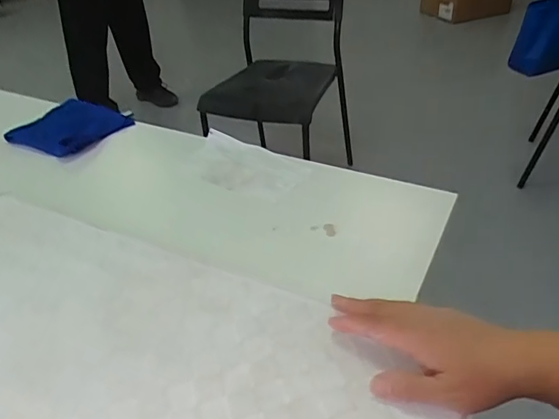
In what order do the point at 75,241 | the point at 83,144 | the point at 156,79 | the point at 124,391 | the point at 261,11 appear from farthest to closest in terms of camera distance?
the point at 156,79 > the point at 261,11 > the point at 83,144 > the point at 75,241 > the point at 124,391

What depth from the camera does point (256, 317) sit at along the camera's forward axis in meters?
0.427

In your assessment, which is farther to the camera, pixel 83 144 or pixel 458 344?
pixel 83 144

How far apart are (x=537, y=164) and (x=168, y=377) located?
1636 mm

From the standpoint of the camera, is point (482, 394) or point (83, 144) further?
point (83, 144)

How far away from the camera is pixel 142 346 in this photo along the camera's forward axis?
40.9cm

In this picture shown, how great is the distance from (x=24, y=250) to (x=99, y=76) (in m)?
1.944

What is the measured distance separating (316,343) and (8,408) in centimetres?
24.3

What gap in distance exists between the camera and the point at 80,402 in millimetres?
372

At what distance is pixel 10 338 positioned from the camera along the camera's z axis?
16.80 inches

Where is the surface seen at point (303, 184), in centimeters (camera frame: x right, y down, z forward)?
(3.2, -3.2, 62.5)

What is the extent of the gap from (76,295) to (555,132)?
5.261 ft

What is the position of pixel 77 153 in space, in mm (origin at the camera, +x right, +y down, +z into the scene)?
(-298, -83, 708)

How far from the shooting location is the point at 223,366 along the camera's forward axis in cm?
38.8

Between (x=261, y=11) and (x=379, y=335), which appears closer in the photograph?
(x=379, y=335)

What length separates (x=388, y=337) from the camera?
36.1 centimetres

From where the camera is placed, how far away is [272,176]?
24.01 inches

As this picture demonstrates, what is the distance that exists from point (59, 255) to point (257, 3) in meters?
1.566

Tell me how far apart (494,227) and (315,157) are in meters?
0.904

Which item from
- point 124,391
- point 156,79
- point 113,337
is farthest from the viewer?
point 156,79

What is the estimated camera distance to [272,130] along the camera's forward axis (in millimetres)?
1534

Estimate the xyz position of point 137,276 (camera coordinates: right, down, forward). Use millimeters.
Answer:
(-141, 66, 476)

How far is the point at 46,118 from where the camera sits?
2.559 ft
